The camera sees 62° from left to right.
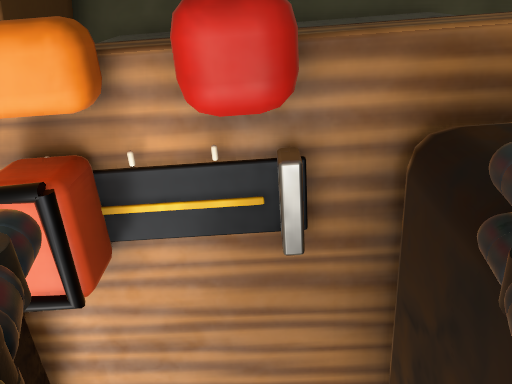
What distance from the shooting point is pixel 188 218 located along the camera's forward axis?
11.99 inches

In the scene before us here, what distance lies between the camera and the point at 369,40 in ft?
0.851

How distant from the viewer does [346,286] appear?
33.7 cm

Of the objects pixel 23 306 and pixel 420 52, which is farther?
pixel 420 52

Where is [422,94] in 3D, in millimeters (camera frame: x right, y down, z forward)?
(106, -62, 273)

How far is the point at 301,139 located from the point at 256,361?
203 mm

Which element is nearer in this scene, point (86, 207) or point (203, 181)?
point (86, 207)

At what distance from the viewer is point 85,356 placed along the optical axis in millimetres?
369

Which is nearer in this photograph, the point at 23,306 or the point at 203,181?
the point at 23,306

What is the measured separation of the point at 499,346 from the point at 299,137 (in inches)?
6.53

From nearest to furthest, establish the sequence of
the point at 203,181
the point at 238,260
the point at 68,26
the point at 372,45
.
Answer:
the point at 68,26 < the point at 372,45 < the point at 203,181 < the point at 238,260

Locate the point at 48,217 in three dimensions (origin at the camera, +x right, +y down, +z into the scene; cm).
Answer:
(-11.6, 1.4, 23.9)

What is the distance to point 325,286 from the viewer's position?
0.337 meters

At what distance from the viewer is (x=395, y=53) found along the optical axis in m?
0.263

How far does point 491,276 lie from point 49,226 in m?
0.222

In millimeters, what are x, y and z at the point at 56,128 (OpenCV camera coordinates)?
(-131, -42, 283)

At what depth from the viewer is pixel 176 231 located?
0.309m

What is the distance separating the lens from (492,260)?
119 millimetres

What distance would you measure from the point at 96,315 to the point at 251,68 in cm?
24.5

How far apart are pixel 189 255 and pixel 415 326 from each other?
16.5 centimetres

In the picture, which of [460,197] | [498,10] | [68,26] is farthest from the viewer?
[498,10]

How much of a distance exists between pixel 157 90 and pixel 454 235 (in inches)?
7.52

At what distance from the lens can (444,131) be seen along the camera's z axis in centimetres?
25.9
